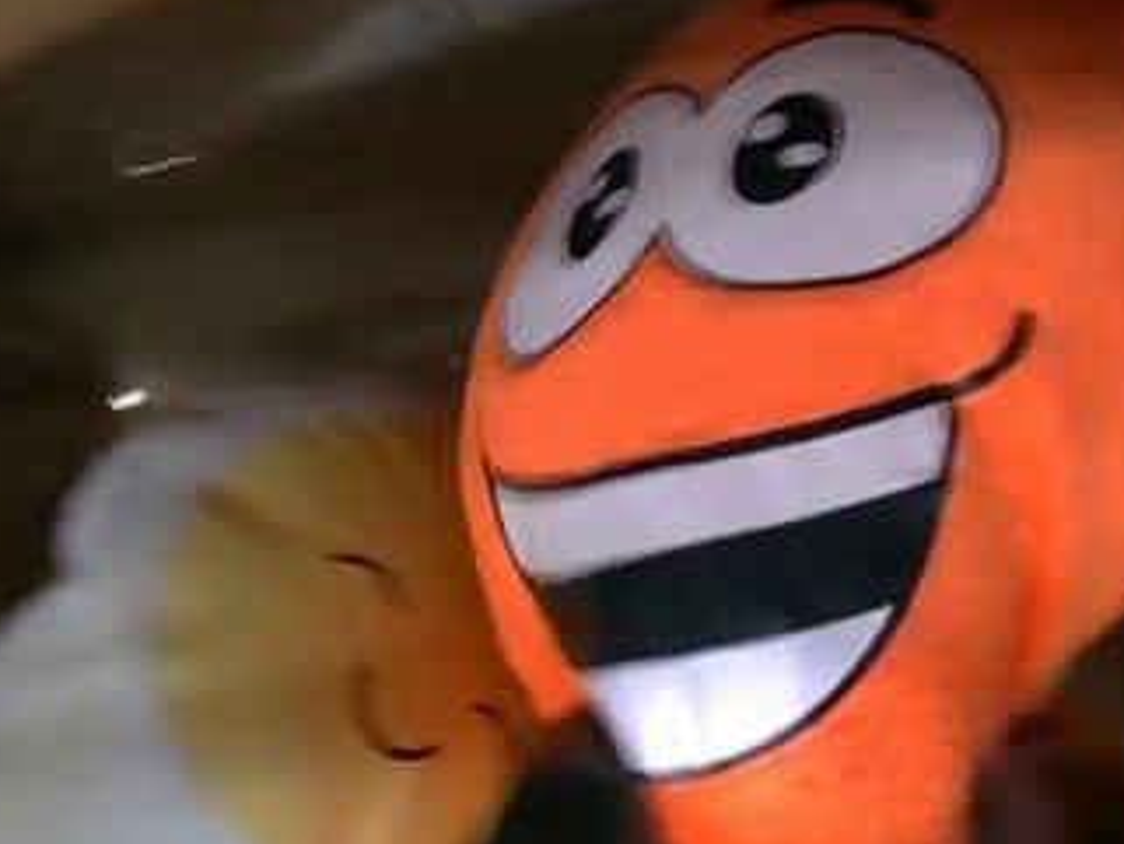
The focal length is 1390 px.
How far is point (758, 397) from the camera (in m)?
0.090
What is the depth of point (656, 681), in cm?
8.1
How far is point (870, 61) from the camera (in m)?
0.093
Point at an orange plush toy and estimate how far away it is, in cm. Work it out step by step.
Position in the image: (901, 313)
Opposite edges: (464, 440), (1055, 680)
Span in the image = √((1055 - 464)² + (680 - 440)²) = 638 px
Physical span ≈ 4.3 cm
Distance from the camera = focal length × physical span / span in the image = 1390 × 4.3 / 638 = 9.4 cm
